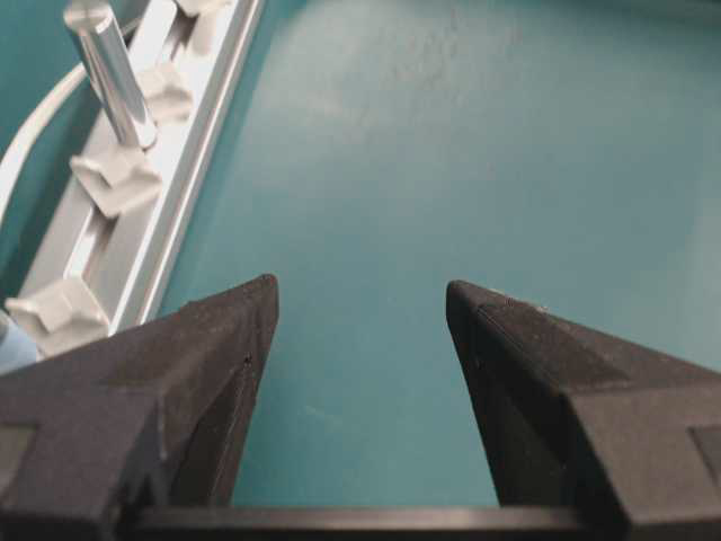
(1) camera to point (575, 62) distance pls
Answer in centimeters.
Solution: Maybe 28.0 cm.
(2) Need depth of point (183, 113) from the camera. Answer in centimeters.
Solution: Roughly 22.3 cm from the viewpoint.
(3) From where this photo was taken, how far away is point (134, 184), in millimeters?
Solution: Roughly 209 mm from the viewpoint.
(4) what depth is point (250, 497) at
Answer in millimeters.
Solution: It's about 206 mm away.
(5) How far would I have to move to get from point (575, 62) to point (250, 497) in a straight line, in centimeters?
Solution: roughly 20.1 cm
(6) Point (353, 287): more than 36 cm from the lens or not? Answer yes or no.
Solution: no
